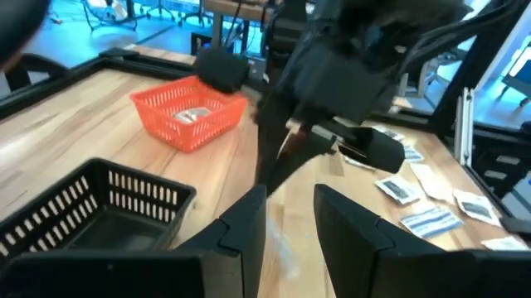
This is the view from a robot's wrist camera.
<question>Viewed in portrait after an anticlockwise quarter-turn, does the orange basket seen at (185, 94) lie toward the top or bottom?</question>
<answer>Bottom</answer>
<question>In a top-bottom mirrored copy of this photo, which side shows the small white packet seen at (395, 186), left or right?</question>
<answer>Right</answer>
